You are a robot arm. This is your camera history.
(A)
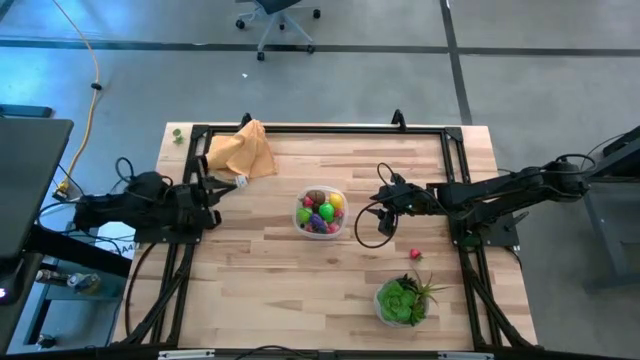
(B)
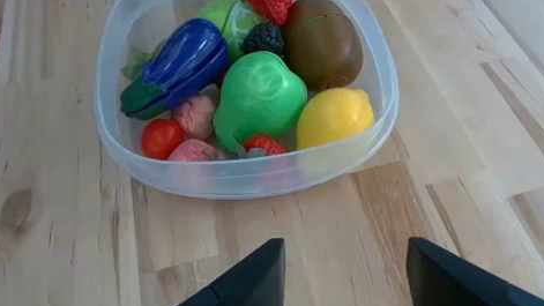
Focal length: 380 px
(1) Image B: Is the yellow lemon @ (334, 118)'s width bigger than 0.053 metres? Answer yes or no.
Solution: no
